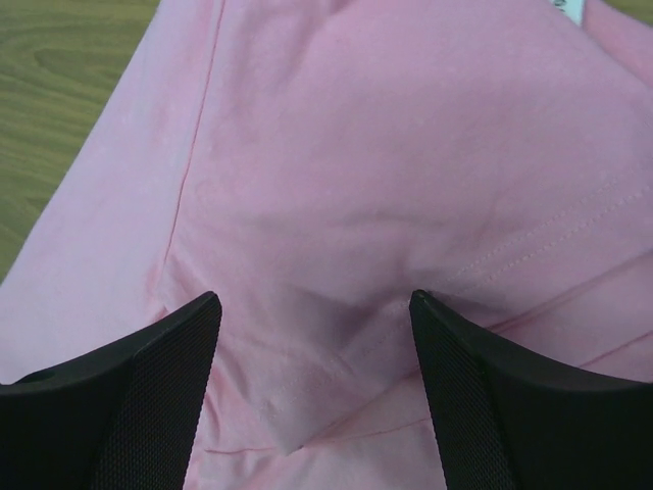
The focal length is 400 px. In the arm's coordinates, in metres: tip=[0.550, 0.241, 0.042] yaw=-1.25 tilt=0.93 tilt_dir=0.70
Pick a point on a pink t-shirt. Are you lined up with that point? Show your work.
Pink t-shirt: at (311, 160)
Spot straight below the gripper: (333, 293)
Gap right in the picture ≈ -0.009 m
Gap up in the picture ≈ 0.055 m
Picture right, in the arm's axes = (cos(yaw), sin(yaw)) = (cos(-1.25), sin(-1.25)) = (0.315, -0.949)
Picture up, in the arm's axes = (-sin(yaw), cos(yaw)) = (0.949, 0.315)
Move = gap right * picture right + gap up * picture up = -0.009 * (0.315, -0.949) + 0.055 * (0.949, 0.315) = (0.049, 0.026) m
Target = tip + move = (0.550, 0.241) + (0.049, 0.026) = (0.599, 0.267) m
Distance to move = sqrt(0.049^2 + 0.026^2) = 0.055 m
Lined up (within 0.02 m)? 0.055 >= 0.02, so no
